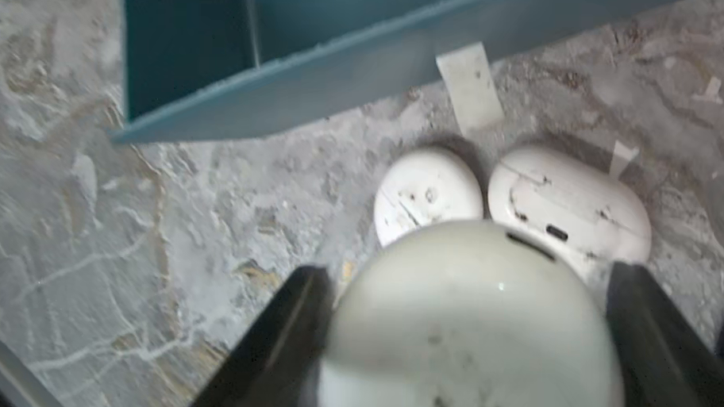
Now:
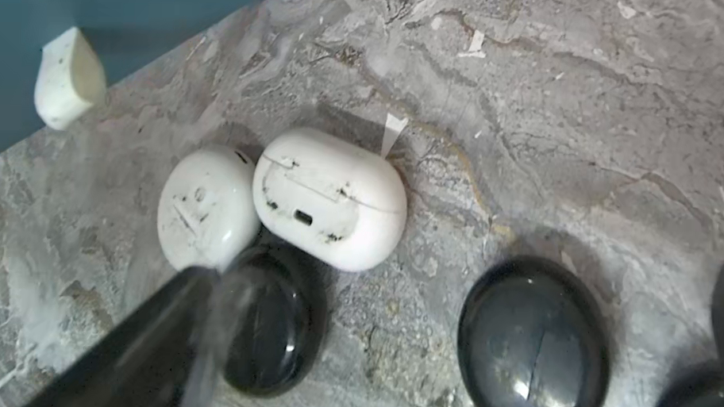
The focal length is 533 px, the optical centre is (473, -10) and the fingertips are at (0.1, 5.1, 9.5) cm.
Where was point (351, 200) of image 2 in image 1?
[612, 223]
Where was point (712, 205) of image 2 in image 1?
out of view
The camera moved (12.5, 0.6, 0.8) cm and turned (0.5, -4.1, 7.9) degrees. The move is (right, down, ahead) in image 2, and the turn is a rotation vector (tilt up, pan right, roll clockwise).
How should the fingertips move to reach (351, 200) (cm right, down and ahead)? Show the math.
Match in image 1: (612, 223)
Lens distortion: small
Corrected for the turn = (612, 223) rotated by (-0.5, 4.1, -7.9) degrees = (686, 210)
Disparity in x = 686 - 351 = 335 px
Pixels from centre = 686 - 473 = 213 px
Depth = (focal length * move right - pixels from centre * move ahead) / disparity = (533 * 12.5 - 213 * 0.8) / 335 = (6662.5 - 170.4) / 335 = 6492.1 / 335 = 19.4 cm
Right of the camera: about -4.4 cm
Down from the camera: about 7.1 cm
From the fingertips = (right, down, depth) - fingertips = (-4.4, 7.1, 19.4) - (0.1, 5.1, 9.5) = (-4.5, 2.0, 9.9) cm
Between the fingers? no
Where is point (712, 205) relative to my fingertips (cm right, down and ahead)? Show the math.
Match in image 1: out of view, so can't triangulate
Depth: about 17.2 cm
Right of the camera: about 7.7 cm
Down from the camera: about 6.5 cm
From the fingertips = (right, down, depth) - fingertips = (7.7, 6.5, 17.2) - (0.1, 5.1, 9.5) = (7.6, 1.4, 7.7) cm
Between the fingers? no
